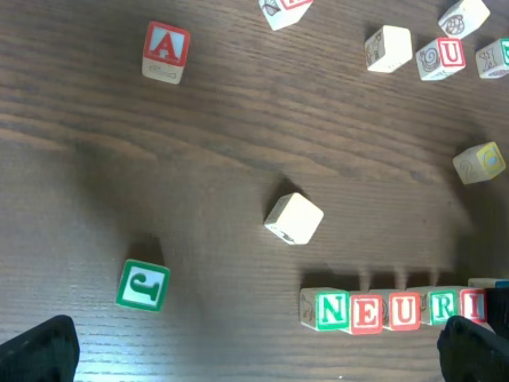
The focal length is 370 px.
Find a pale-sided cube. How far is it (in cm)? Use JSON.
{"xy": [388, 46], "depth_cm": 33.4}
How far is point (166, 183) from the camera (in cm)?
29.0
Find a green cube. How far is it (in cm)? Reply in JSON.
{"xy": [144, 280], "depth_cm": 24.8}
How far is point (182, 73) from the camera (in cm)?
28.1
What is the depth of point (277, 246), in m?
0.31
